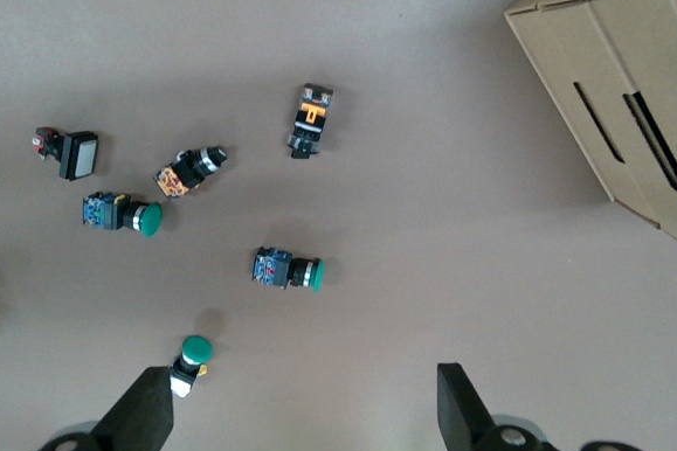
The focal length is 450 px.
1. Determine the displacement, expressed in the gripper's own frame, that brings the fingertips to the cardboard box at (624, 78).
8.1 inches right / 5.1 inches up / 5.9 inches forward
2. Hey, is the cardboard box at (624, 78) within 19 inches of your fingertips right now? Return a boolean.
True
